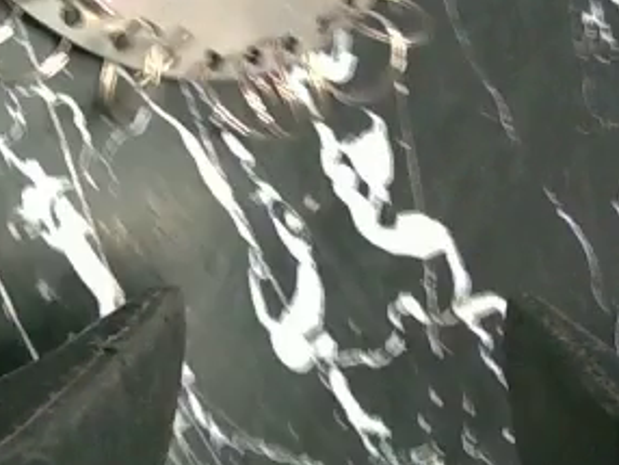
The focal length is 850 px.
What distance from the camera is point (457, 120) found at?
0.25 metres

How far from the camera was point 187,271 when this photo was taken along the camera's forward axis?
0.646ft

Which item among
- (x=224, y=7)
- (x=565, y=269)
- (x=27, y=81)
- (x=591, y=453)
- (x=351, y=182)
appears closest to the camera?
(x=591, y=453)

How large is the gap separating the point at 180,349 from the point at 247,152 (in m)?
0.07

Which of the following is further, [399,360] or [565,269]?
[565,269]

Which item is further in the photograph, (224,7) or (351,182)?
(351,182)

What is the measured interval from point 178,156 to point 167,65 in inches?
0.81

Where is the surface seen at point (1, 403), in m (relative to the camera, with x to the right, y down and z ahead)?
(-0.033, 0.019, 0.094)

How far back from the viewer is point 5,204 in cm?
17.3

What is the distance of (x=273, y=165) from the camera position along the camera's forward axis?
0.689ft

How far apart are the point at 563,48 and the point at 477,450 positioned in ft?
0.43

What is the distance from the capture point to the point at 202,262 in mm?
199

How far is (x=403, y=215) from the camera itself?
0.24m

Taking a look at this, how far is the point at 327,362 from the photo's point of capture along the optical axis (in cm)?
22.2

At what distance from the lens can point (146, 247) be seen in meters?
0.19

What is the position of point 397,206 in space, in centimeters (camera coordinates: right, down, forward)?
(2.4, -0.7, 23.4)

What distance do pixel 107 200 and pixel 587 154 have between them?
6.74 inches

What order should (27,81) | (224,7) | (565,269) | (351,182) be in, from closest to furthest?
(27,81), (224,7), (351,182), (565,269)

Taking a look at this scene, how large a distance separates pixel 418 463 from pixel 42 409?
6.68 inches

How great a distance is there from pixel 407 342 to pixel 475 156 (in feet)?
0.20

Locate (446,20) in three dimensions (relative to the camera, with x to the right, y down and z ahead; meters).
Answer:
(0.040, -0.062, 0.243)

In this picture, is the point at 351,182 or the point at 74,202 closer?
the point at 74,202

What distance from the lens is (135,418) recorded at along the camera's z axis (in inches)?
4.43
